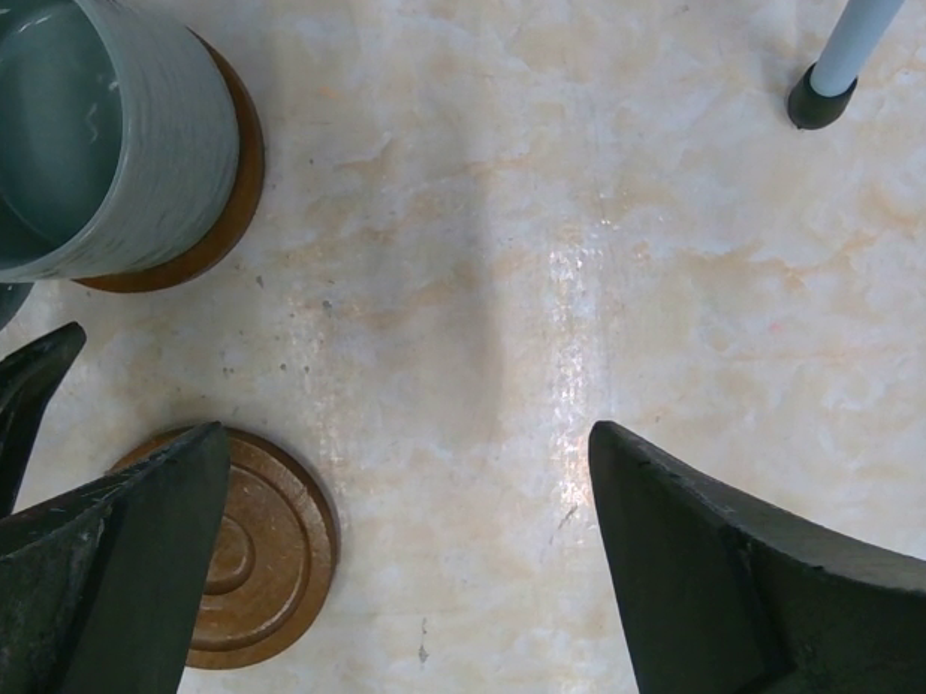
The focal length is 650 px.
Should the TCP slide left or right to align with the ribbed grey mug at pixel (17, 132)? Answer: left
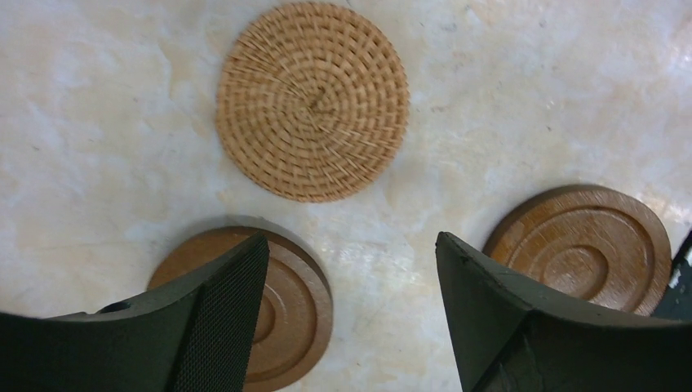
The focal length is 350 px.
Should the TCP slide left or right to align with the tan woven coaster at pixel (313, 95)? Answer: left
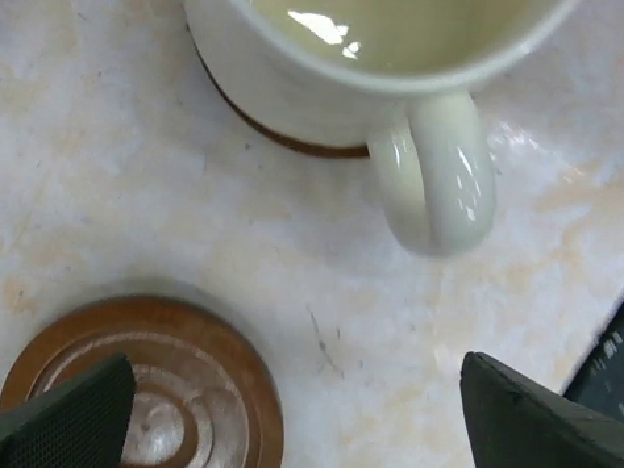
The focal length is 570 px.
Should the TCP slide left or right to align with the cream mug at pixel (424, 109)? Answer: right
